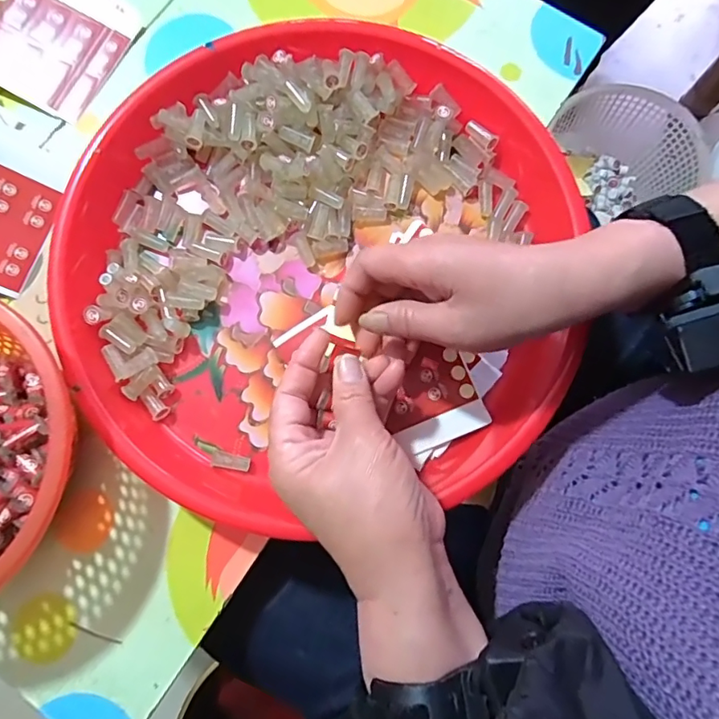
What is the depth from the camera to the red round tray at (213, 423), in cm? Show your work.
Edges: (52, 230), (585, 230)
Actual size parallel to the image plane ≈ 35.0 cm
Size in the image = 585 - 52 = 533 px
Focal length ≈ 500 px
Distance from the camera = focal length * actual size / size in the image = 500 * 35.0 / 533 = 32.8 cm
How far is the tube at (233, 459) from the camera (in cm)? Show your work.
Edges: (210, 456), (250, 467)
Actual size parallel to the image plane ≈ 2.6 cm
Size in the image = sqrt((250 - 210)^2 + (467 - 456)^2) = 41 px
Distance from the camera = focal length * actual size / size in the image = 500 * 2.6 / 41 = 31.7 cm
